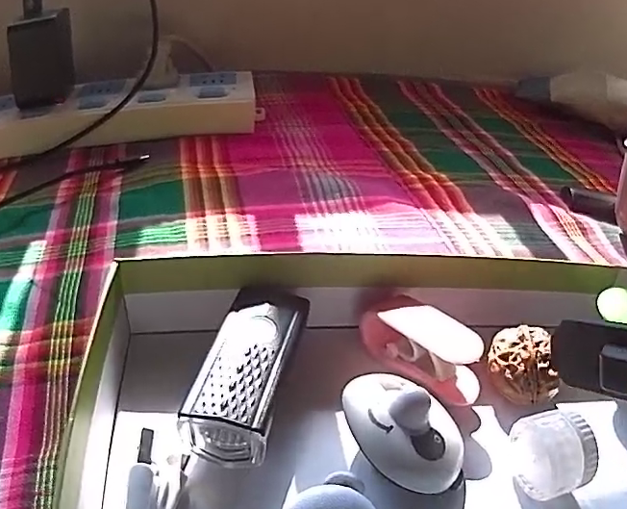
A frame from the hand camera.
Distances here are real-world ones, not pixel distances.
How far is the point at (605,373) to the point at (270,75)?
=> Around 45.2 centimetres.
For the log: distance between the point at (323,374) and the point at (426,53)?
=> Around 42.6 centimetres, point to point.
what is distance of the point at (270,75) to the camera
=> It's 52.1 centimetres away.
what depth is the point at (529,82) at
=> 53.1 centimetres.
Say the depth of the point at (605,373).
=> Close to 12.5 centimetres.
Which is at a greater distance from the camera, the point at (406,465) or the point at (343,439)?
=> The farther one is the point at (343,439).
Which object lies further away from the lens, the point at (323,374) or the point at (426,53)?
=> It's the point at (426,53).
